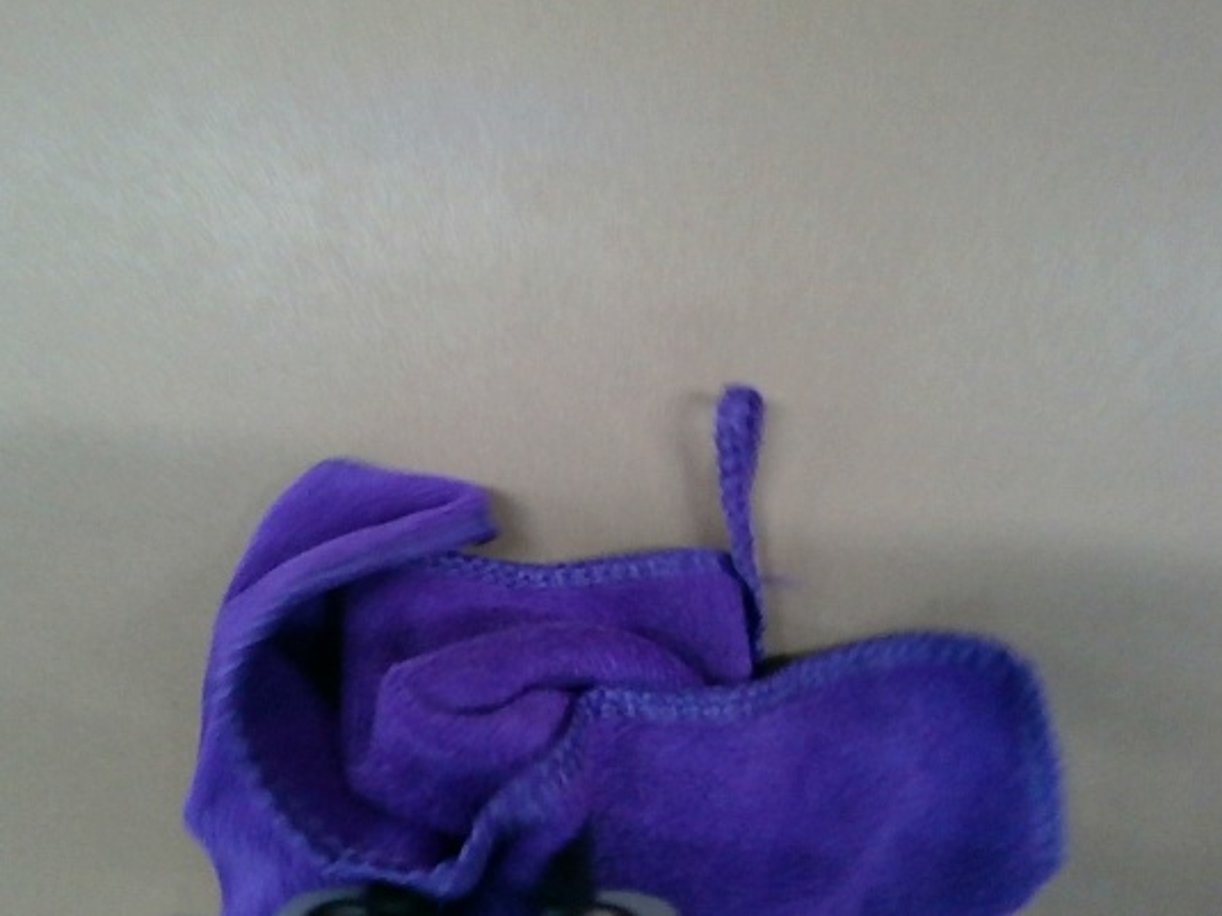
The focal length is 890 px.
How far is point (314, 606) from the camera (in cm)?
16.4
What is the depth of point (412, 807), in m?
0.146
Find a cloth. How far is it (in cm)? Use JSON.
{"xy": [428, 713], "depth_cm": 14.7}
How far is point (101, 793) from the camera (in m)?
0.210
